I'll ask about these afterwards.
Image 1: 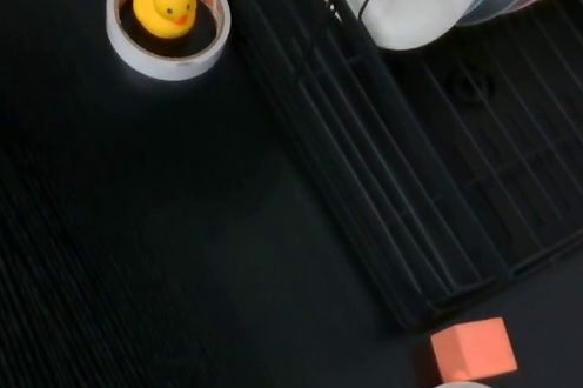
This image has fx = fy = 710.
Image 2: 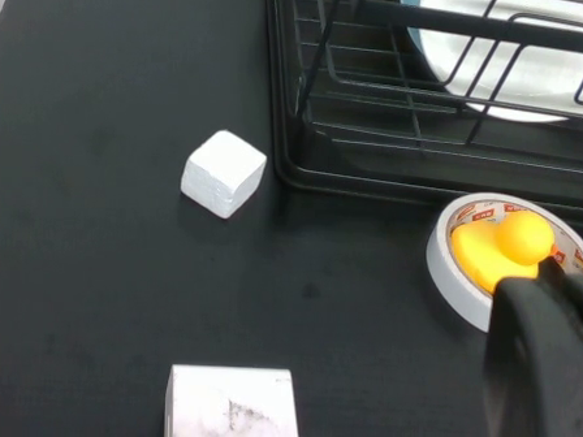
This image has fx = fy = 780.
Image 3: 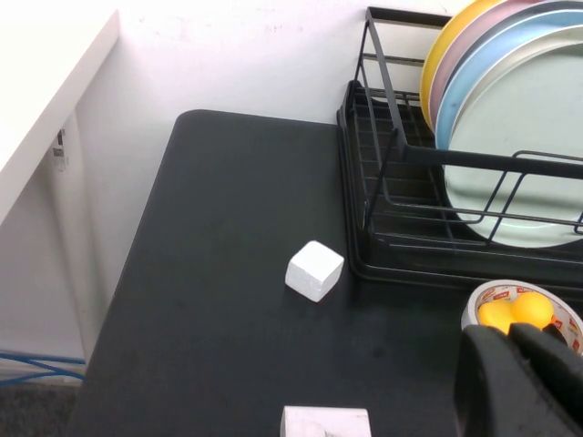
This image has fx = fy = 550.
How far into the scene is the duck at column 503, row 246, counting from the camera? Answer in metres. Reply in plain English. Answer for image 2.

0.444 m, roughly.

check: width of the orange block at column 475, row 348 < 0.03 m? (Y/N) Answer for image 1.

N

